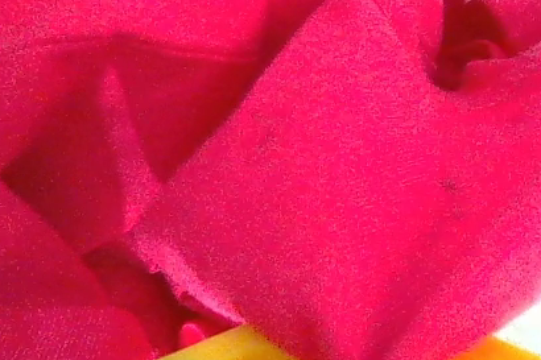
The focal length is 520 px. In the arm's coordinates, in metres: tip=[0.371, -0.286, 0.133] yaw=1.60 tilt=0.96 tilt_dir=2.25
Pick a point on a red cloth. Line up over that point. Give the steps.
Red cloth: at (352, 203)
Spot straight below the gripper: (88, 248)
Offset right in the picture ≈ -0.008 m, ignoring height (the point only appears right of the landing spot because of the viewpoint)
Offset up in the picture ≈ 0.022 m
Picture right, in the arm's axes = (cos(yaw), sin(yaw)) = (cos(1.60), sin(1.60)) = (-0.029, 1.000)
Picture up, in the arm's axes = (-sin(yaw), cos(yaw)) = (-1.000, -0.029)
Move = offset right × picture right + offset up × picture up = -0.008 × (-0.029, 1.000) + 0.022 × (-1.000, -0.029) = (-0.022, -0.009) m
Target = tip + move = (0.371, -0.286) + (-0.022, -0.009) = (0.349, -0.295) m
Length of the move = √((-0.022)² + (-0.009)²) = 0.024 m
Lined up before moving (within 0.02 m)? 0.024 ≥ 0.02, so no
